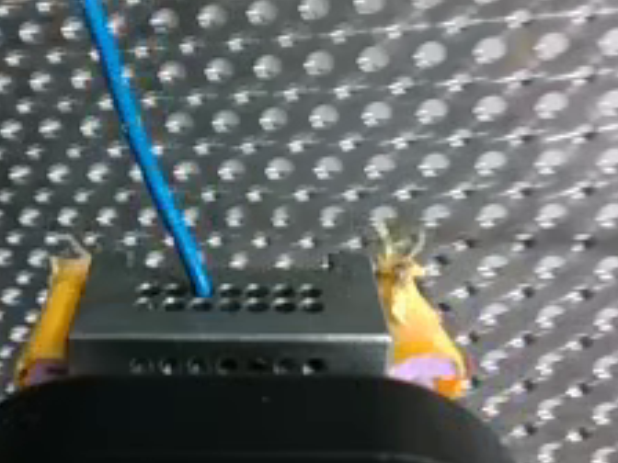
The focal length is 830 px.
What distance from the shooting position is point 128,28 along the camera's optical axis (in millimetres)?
328

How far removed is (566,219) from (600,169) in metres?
0.02

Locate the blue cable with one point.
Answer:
(120, 95)

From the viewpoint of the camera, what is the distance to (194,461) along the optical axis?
77mm

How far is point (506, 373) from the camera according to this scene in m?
0.33

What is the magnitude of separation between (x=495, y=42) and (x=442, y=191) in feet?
0.18

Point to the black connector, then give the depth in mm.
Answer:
[233, 321], 108 mm

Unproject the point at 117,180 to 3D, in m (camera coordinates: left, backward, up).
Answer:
(0.082, -0.350, 0.022)

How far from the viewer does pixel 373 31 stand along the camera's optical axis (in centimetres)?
30.5

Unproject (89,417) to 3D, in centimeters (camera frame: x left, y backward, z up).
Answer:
(2.2, -8.2, -1.9)

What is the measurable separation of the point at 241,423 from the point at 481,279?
0.25m

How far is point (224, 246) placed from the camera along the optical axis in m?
0.35

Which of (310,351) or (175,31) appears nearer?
(310,351)

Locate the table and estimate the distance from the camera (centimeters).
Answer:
(613,108), 29.4 centimeters

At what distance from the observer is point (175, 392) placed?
0.09m

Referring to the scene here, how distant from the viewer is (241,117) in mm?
327

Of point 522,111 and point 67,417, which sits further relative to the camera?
point 522,111

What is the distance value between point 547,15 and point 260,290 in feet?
0.69

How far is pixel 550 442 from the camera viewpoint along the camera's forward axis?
0.34 meters

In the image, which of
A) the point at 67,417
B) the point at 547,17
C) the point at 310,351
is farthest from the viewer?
the point at 547,17
